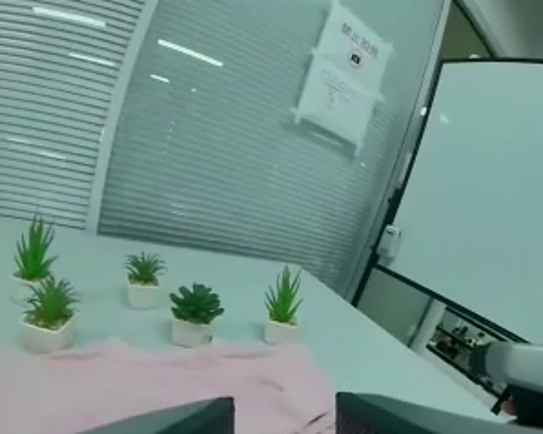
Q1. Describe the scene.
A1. Several small green plants in white pots stand on a pale table, with pink fabric lying in front of them. Behind the table is a glass partition with horizontal blinds and papers taped to it. A whiteboard with a dark frame stands on the right, and dark gripper fingers show at the bottom edge.

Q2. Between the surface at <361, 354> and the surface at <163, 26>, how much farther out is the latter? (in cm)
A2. 24.0 cm

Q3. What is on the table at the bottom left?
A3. It is a piece of pink fabric.

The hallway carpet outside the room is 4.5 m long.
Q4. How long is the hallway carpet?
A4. The hallway carpet is 4.5 m long.

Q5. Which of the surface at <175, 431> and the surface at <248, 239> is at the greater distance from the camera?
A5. the surface at <248, 239>

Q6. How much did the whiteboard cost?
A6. The photo doesn't show what the whiteboard cost, so I can't tell.

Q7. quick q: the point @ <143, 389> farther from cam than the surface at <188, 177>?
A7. no

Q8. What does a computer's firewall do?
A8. A firewall monitors network traffic and blocks connections that its rules don't allow.

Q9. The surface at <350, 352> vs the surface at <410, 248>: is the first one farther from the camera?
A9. no

